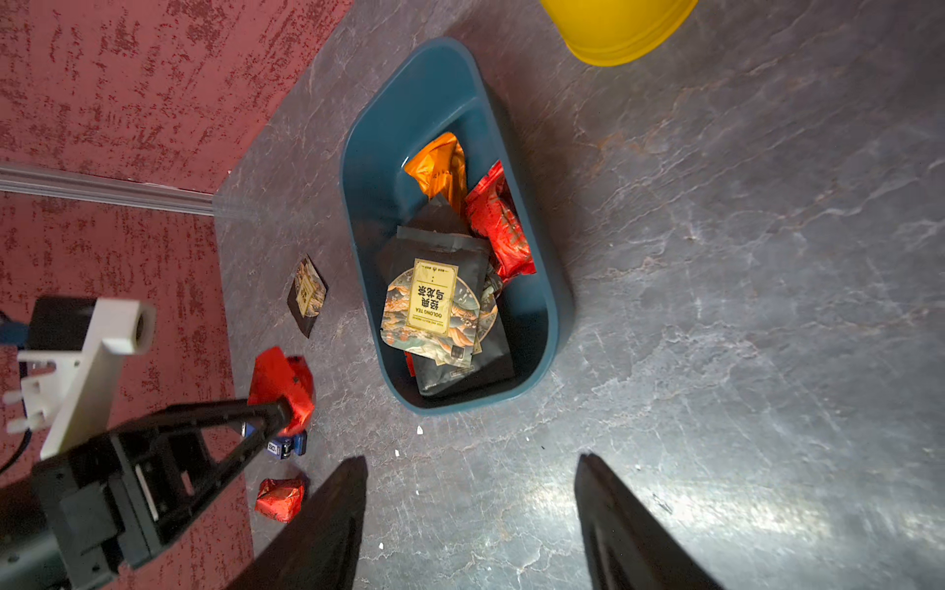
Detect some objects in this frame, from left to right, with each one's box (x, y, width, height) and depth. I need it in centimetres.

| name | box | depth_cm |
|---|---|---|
| blue plastic bin | [340, 38, 234, 376] | 27.7 |
| oolong tea packet | [378, 227, 113, 141] | 25.1 |
| orange snack packet | [404, 132, 63, 83] | 28.2 |
| oolong tea packet | [413, 272, 102, 125] | 24.1 |

